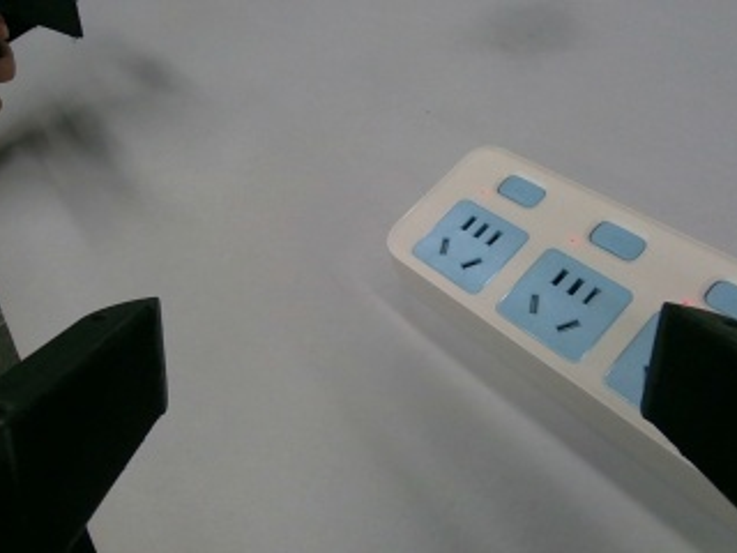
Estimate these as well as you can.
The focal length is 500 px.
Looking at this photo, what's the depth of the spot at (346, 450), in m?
Its depth is about 0.200 m.
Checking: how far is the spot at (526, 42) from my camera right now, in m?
I'd estimate 0.293 m.
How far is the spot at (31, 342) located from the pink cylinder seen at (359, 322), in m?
I can't answer that: there isn't a pink cylinder in the photo.
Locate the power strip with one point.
(567, 300)
